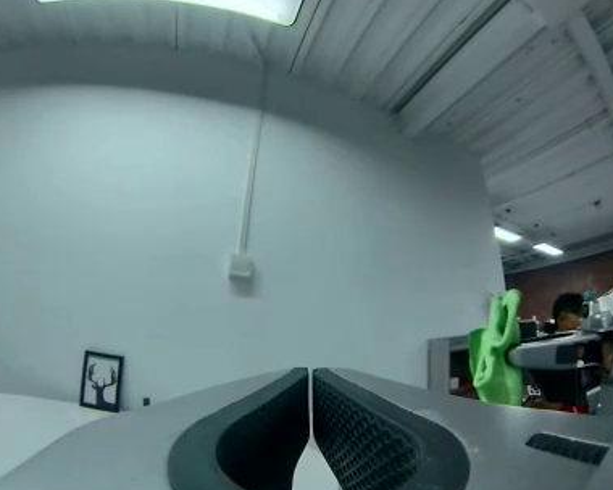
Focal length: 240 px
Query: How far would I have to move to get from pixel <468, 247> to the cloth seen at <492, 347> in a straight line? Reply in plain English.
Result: It's about 1.65 m.
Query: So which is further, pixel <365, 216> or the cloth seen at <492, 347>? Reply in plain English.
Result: The more distant is pixel <365, 216>.
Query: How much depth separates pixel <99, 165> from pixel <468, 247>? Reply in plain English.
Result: Roughly 0.71 m farther from the camera.
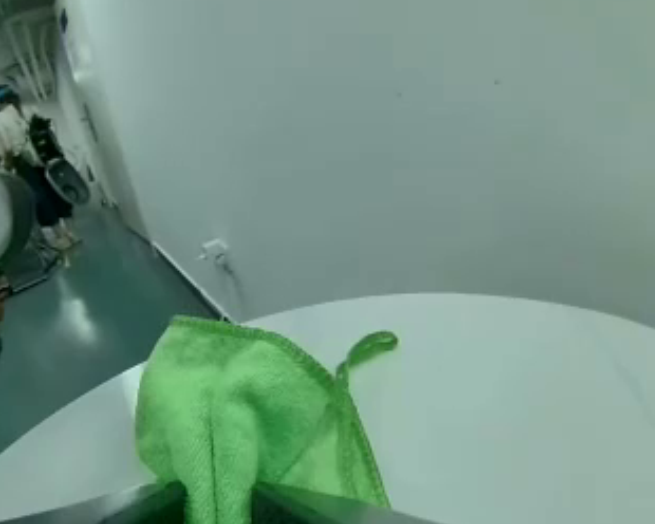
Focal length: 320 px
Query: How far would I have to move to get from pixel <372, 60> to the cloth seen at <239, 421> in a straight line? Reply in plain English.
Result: It's about 0.44 m.
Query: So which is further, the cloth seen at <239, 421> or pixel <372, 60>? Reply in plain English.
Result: The more distant is pixel <372, 60>.
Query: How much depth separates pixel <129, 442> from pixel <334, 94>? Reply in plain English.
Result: Roughly 0.34 m farther from the camera.
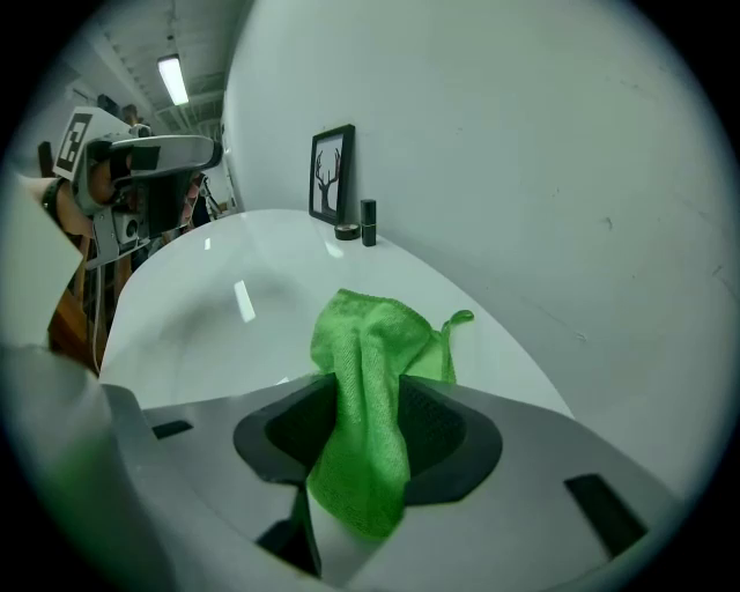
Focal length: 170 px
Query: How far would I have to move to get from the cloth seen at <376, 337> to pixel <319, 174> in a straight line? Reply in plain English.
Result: It's about 0.42 m.
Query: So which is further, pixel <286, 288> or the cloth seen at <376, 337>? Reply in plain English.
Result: The more distant is pixel <286, 288>.
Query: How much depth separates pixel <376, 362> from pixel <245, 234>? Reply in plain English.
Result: Roughly 0.28 m farther from the camera.
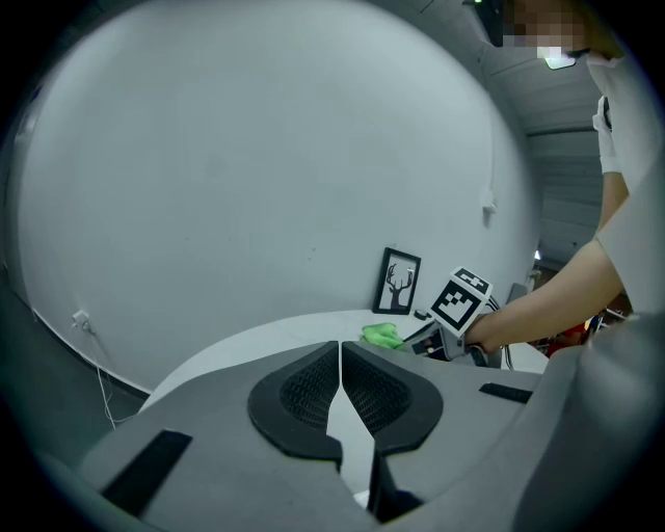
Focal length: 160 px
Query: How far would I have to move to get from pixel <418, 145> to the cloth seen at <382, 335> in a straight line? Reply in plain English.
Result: It's about 0.58 m.
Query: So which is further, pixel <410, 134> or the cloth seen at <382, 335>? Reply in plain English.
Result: The more distant is pixel <410, 134>.
